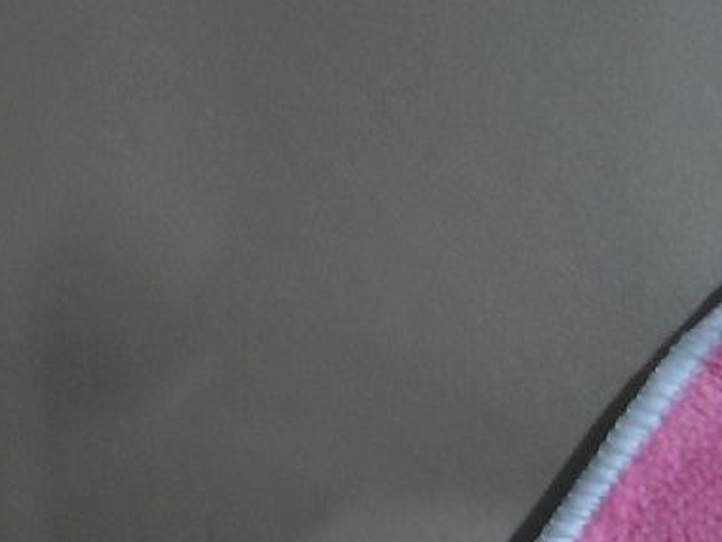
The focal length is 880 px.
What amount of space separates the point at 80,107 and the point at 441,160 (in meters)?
0.07

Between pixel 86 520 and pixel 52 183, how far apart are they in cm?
6.4

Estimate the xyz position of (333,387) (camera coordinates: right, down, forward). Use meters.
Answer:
(-0.005, 0.022, 0.166)

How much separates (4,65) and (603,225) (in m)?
0.12

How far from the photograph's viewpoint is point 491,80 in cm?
16.2

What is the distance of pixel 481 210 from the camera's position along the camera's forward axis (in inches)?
6.39

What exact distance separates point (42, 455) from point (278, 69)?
0.09m

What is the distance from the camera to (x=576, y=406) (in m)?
0.16

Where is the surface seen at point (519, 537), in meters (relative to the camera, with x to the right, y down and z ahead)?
(0.029, 0.049, 0.161)

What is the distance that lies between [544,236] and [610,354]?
0.03m

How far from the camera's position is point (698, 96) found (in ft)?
0.52

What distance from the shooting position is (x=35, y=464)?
0.566 ft

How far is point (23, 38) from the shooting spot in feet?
0.57

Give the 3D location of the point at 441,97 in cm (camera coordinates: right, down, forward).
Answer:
(1.5, -3.2, 16.3)

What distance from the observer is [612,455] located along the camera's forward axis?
0.515 ft

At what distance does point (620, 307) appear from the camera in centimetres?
15.9

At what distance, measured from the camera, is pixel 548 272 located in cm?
16.1

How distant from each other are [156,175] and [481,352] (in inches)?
2.72
